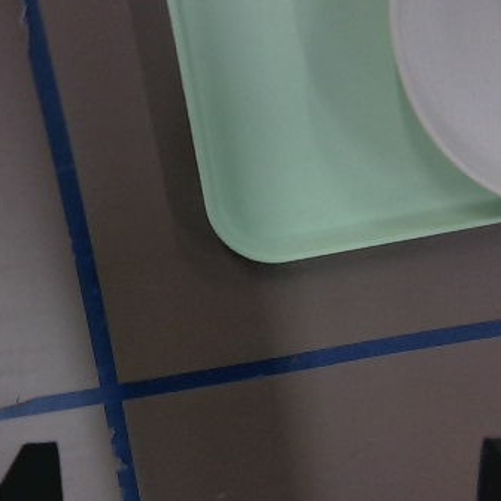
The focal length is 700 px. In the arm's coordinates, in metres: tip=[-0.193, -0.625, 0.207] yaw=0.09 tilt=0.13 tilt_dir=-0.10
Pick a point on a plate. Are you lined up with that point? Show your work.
Plate: at (476, 57)
Going straight down, the gripper lands at: (199, 278)
Gap right in the picture ~ 0.138 m
Gap up in the picture ~ 0.106 m
Picture right, in the arm's axes = (cos(yaw), sin(yaw)) = (cos(0.09), sin(0.09)) = (0.996, 0.090)
Picture up, in the arm's axes = (-sin(yaw), cos(yaw)) = (-0.090, 0.996)
Move = gap right * picture right + gap up * picture up = 0.138 * (0.996, 0.090) + 0.106 * (-0.090, 0.996) = (0.128, 0.118) m
Goal = tip + move = (-0.193, -0.625) + (0.128, 0.118) = (-0.065, -0.507) m
Distance to move = sqrt(0.128**2 + 0.118**2) = 0.174 m
Lined up (within 0.02 m)? 0.174 >= 0.02, so no
